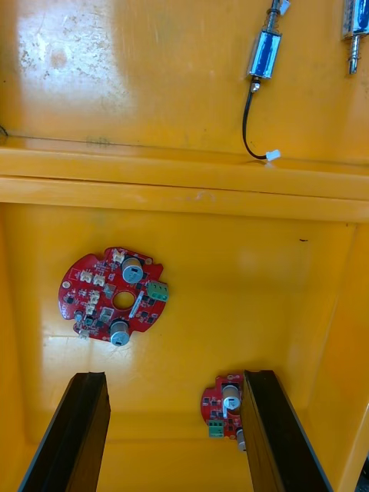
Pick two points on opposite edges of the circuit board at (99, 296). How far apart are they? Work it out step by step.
Actual size ≈ 9.0 cm
Edges: (59, 305), (165, 284)
Apparent size = √((165 − 59)² + (305 − 284)²) = 108 px
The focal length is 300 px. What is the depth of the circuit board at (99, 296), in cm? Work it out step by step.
Depth = focal length × actual size ÷ apparent size = 300 × 9.0 ÷ 108 = 25.0 cm
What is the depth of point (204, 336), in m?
0.291
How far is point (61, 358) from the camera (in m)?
0.289
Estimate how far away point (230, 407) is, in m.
0.292
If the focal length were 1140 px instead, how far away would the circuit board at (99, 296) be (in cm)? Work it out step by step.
Depth = focal length × actual size ÷ apparent size = 1140 × 9.0 ÷ 108 = 95.0 cm
